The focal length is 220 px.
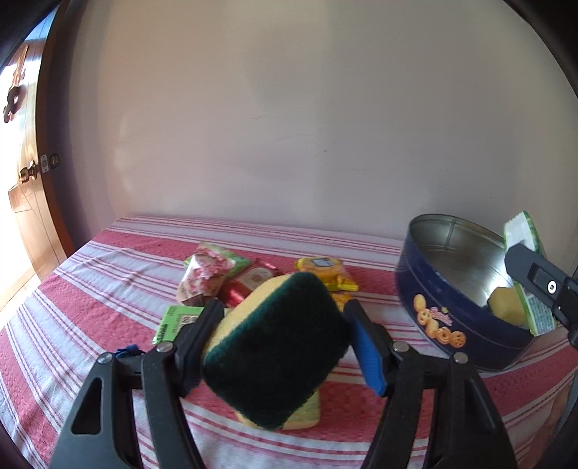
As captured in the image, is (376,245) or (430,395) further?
(376,245)

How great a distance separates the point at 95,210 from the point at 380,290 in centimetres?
75.9

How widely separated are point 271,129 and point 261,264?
0.222 meters

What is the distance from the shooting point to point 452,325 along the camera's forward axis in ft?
0.494

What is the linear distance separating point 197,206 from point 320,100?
0.303 metres

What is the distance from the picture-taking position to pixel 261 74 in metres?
0.273

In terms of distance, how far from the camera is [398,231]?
363mm

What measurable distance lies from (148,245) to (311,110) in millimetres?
348

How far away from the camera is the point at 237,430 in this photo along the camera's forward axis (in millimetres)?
116

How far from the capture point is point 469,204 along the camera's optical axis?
300 mm

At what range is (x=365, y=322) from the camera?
0.091 meters

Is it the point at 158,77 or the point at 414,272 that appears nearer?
the point at 414,272

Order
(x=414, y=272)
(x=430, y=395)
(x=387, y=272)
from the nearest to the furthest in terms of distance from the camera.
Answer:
(x=430, y=395) → (x=414, y=272) → (x=387, y=272)

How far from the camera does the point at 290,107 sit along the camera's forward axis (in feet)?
0.974

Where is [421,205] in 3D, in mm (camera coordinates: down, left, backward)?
(-73, -242, -329)

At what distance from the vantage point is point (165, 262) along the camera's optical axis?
293mm

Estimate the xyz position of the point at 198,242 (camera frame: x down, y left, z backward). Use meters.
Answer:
(-0.007, 0.138, -0.341)

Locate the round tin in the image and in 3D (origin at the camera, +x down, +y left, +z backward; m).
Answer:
[448, 314], at (0.062, -0.151, -0.154)

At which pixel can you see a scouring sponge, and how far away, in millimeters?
[278,346], 82 millimeters

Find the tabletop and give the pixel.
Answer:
(90, 289)
